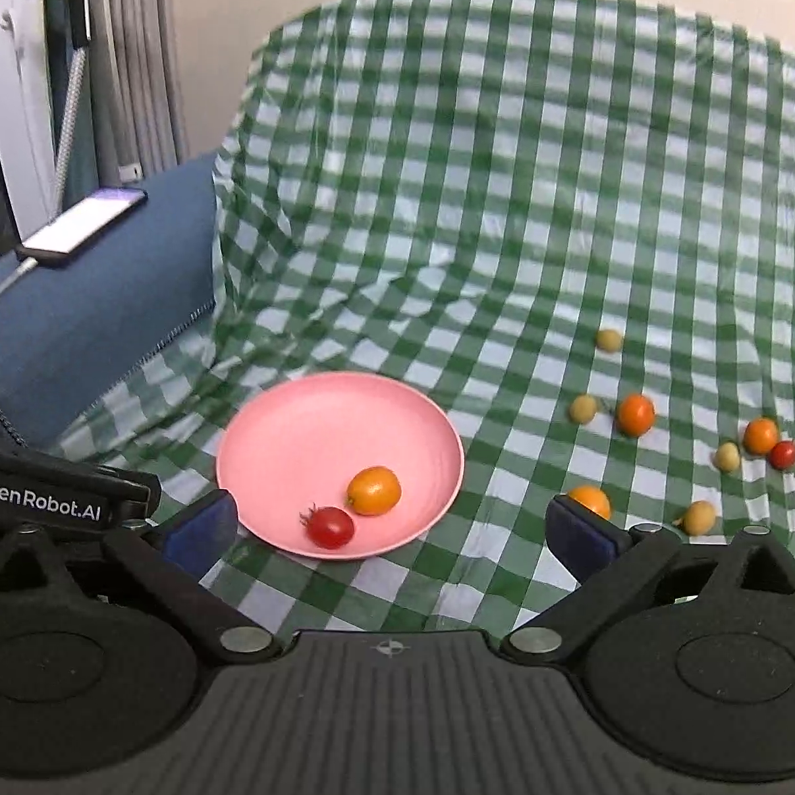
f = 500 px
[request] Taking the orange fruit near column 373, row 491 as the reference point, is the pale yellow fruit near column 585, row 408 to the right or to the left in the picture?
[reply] Right
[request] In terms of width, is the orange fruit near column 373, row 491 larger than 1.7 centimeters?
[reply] Yes
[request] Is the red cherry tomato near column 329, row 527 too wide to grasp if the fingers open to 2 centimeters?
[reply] Yes
